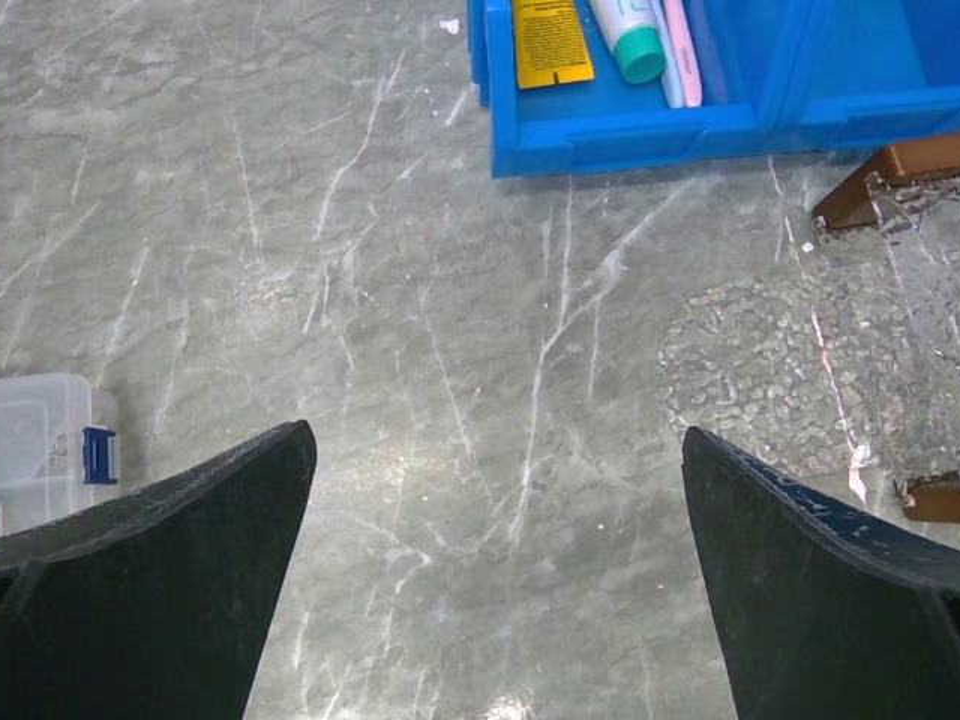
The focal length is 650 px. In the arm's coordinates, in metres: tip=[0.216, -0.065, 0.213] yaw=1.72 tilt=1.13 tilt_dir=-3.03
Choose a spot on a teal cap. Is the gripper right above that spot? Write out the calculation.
Teal cap: at (641, 53)
Where the gripper would land: (476, 487)
Error right in the picture ≈ 0.087 m
Error up in the picture ≈ 0.246 m
Picture right, in the arm's axes = (cos(yaw), sin(yaw)) = (cos(1.72), sin(1.72)) = (-0.149, 0.989)
Picture up, in the arm's axes = (-sin(yaw), cos(yaw)) = (-0.989, -0.149)
Move = error right · picture right + error up · picture up = 0.087 · (-0.149, 0.989) + 0.246 · (-0.989, -0.149) = (-0.256, 0.049) m
Target = tip + move = (0.216, -0.065) + (-0.256, 0.049) = (-0.040, -0.016) m
Distance to move = √((-0.256)² + 0.049²) = 0.261 m
Lined up (within 0.02 m)? 0.261 ≥ 0.02, so no
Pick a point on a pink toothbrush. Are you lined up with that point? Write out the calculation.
Pink toothbrush: at (689, 89)
Where the gripper would land: (476, 487)
Error right in the picture ≈ 0.120 m
Error up in the picture ≈ 0.237 m
Picture right, in the arm's axes = (cos(yaw), sin(yaw)) = (cos(1.72), sin(1.72)) = (-0.149, 0.989)
Picture up, in the arm's axes = (-sin(yaw), cos(yaw)) = (-0.989, -0.149)
Move = error right · picture right + error up · picture up = 0.120 · (-0.149, 0.989) + 0.237 · (-0.989, -0.149) = (-0.252, 0.083) m
Target = tip + move = (0.216, -0.065) + (-0.252, 0.083) = (-0.036, 0.018) m
Distance to move = √((-0.252)² + 0.083²) = 0.265 m
Lined up (within 0.02 m)? 0.265 ≥ 0.02, so no
